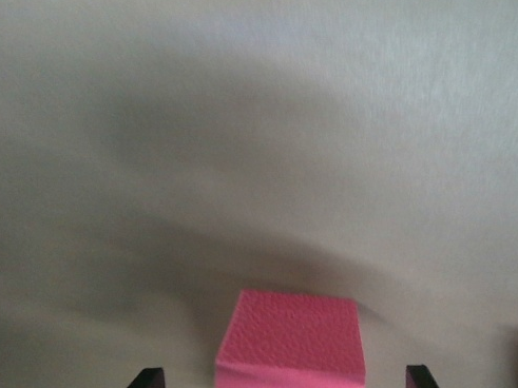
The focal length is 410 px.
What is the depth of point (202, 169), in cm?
19.0
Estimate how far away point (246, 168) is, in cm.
19.0
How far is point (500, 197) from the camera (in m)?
0.193
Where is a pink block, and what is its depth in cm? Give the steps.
Pixel: (291, 364)
Endpoints: (216, 381), (364, 385)
Size in pixels = sqrt((364 - 216)^2 + (385 - 381)^2) = 148 px
Physical size: about 5.5 cm
Depth = focal length * physical size / size in pixels = 410 * 5.5 / 148 = 15.2 cm
